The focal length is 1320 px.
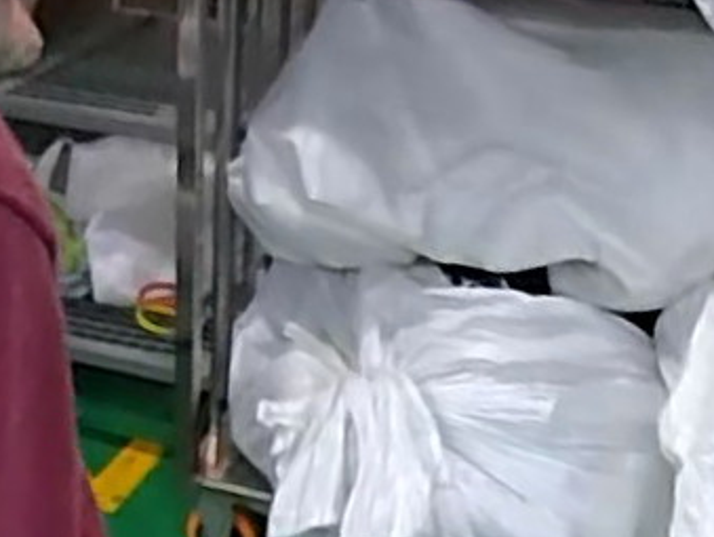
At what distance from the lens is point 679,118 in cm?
166.3

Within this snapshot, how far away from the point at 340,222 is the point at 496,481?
37.2 cm

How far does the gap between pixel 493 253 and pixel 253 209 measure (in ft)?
1.039

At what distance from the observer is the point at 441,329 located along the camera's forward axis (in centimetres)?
162.3

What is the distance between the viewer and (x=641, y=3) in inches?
69.39

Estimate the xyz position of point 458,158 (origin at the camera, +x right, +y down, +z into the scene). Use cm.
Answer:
(12.9, -14.0, 167.2)

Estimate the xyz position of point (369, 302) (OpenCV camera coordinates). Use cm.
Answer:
(1.7, 4.5, 177.9)

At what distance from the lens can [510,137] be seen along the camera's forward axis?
65.85 inches

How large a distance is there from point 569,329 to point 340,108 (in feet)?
1.354

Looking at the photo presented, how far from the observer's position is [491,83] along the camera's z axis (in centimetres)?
171.2

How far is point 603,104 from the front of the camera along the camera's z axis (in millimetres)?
1674

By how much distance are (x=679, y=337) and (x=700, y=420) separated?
0.197 meters

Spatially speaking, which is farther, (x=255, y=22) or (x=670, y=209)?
(x=255, y=22)

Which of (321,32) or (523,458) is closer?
(523,458)

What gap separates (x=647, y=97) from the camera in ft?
5.493

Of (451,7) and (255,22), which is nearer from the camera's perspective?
(451,7)

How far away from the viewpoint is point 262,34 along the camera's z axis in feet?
6.551

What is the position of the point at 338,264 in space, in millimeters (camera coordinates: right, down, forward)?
(-25, -6, 1766)

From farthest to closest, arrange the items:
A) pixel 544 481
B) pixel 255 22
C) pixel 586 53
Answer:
1. pixel 255 22
2. pixel 586 53
3. pixel 544 481

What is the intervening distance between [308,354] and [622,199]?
0.445 m

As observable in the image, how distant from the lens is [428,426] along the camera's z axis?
1.555m

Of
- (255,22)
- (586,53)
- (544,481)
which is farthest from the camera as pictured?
(255,22)

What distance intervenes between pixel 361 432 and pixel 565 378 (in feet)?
0.836
